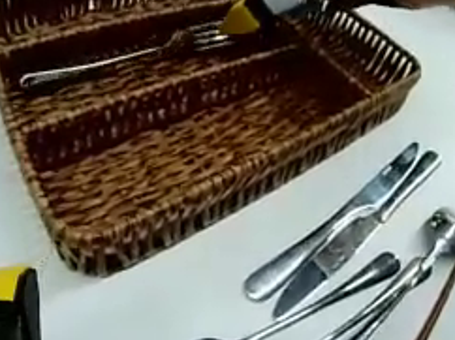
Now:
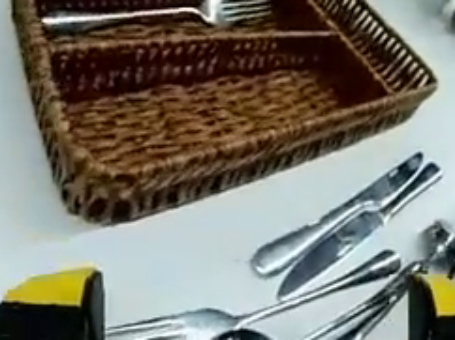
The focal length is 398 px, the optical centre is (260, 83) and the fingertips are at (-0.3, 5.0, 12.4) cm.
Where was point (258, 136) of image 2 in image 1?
[238, 164]
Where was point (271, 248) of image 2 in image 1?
[263, 272]
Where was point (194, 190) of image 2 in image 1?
[178, 232]
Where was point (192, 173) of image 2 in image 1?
[170, 217]
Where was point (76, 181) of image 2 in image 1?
[62, 247]
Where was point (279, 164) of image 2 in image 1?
[260, 188]
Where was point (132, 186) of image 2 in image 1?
[111, 244]
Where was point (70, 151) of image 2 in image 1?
[51, 224]
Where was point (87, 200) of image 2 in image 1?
[79, 259]
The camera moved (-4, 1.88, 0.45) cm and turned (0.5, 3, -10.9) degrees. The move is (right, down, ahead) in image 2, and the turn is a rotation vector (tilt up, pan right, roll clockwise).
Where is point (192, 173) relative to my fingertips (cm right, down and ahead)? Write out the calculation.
Match in image 1: (170, 217)
Lens distortion: too large to triangulate
Depth: about 19.0 cm
Right of the camera = (x - centre x) * depth / focal length = (192 - 260) * 19.0 / 398 = -3.2 cm
Down from the camera = (y - centre y) * depth / focal length = (173 - 83) * 19.0 / 398 = 4.3 cm
Offset = (right, down, depth) - fingertips = (-3.2, 4.3, 19.0) - (-0.3, 5.0, 12.4) = (-2.9, -0.7, 6.6) cm
Between the fingers? no
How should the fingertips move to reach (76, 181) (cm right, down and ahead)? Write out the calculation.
Match in image 1: (62, 247)
Lens distortion: too large to triangulate
Depth: about 15.7 cm
Right of the camera: about -8.1 cm
Down from the camera: about 4.3 cm
Offset = (right, down, depth) - fingertips = (-8.1, 4.3, 15.7) - (-0.3, 5.0, 12.4) = (-7.8, -0.7, 3.3) cm
Between the fingers? no
